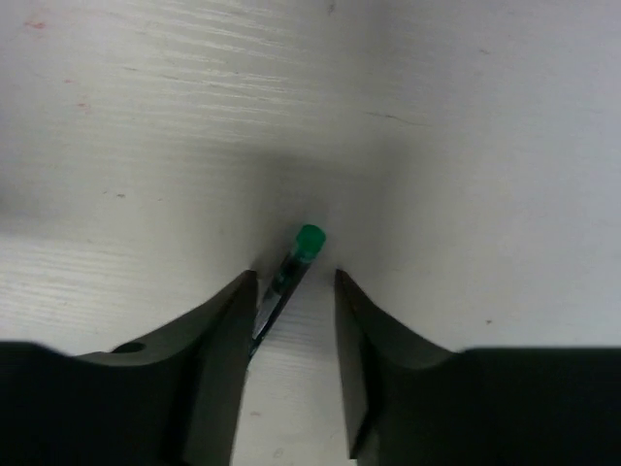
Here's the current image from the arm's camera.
range to the green pen at (x=291, y=267) ... 13.8 cm
d(the spot at pixel (x=459, y=364), the green pen at (x=291, y=267)) ... 10.5 cm
the spot at pixel (x=112, y=282) distance from lens ... 15.7 cm
the spot at pixel (x=459, y=364) depth value ... 3.5 cm
